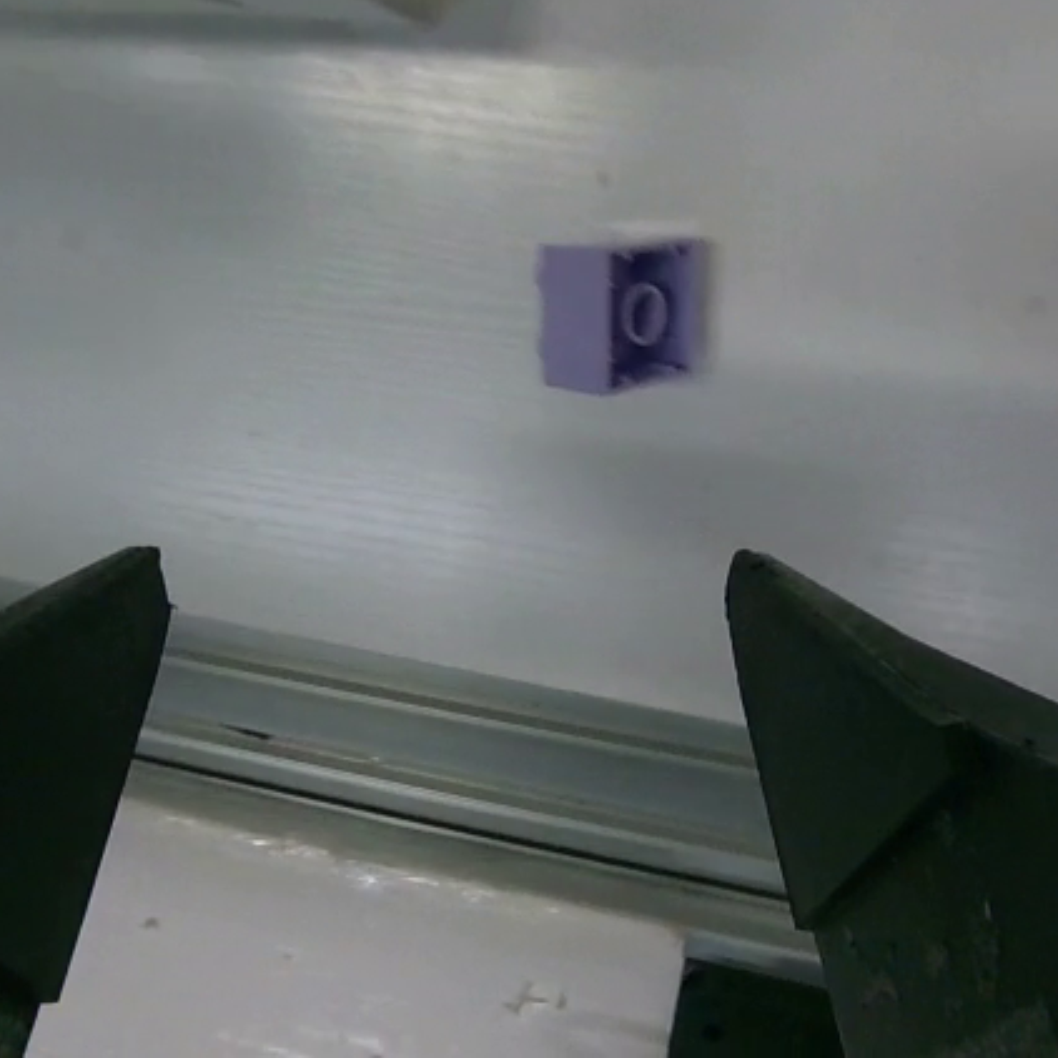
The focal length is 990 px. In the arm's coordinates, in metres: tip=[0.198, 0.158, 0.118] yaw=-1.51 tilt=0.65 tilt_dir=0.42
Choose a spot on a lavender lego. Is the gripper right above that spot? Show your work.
Lavender lego: at (623, 307)
Where the gripper would land: (570, 417)
Error right in the image ≈ 0.016 m
Error up in the image ≈ 0.032 m
Image right, in the arm's axes = (cos(yaw), sin(yaw)) = (cos(-1.51), sin(-1.51)) = (0.061, -0.998)
Image up, in the arm's axes = (-sin(yaw), cos(yaw)) = (0.998, 0.061)
Move = error right × image right + error up × image up = 0.016 × (0.061, -0.998) + 0.032 × (0.998, 0.061) = (0.033, -0.014) m
Target = tip + move = (0.198, 0.158) + (0.033, -0.014) = (0.231, 0.144) m
Distance to move = √(0.033² + (-0.014)²) = 0.036 m
Lined up (within 0.02 m)? 0.036 ≥ 0.02, so no
